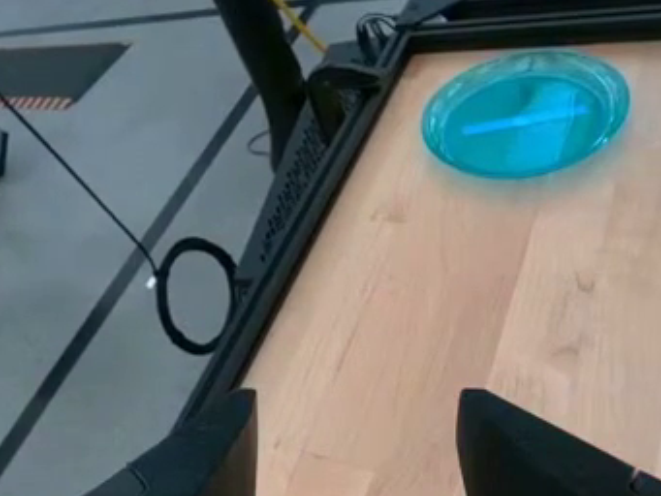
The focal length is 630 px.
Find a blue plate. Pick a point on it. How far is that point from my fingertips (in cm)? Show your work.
Where the fingertips would meet: pixel (362, 428), depth ≈ 11.0 cm
Blue plate: pixel (528, 111), depth ≈ 50.3 cm
Forward = object depth − fingertip depth = 50.3 − 11.0 = 39.3 cm
Right of the fingertips ≈ 17.0 cm
Down from the fingertips ≈ -18.6 cm
Distance = √(forward² + right² + down²) = √(39.3² + 17.0² + (-18.6)²) = 46.7 cm
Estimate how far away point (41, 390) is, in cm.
175.5
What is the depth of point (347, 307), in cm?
44.1
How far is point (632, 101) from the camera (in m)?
0.474
